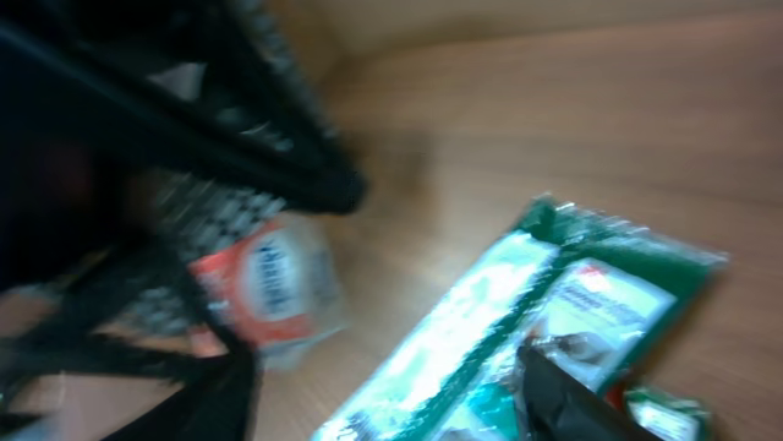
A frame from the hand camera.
the green package seen at (537, 305) side relative to gripper (left/right) ... Right.
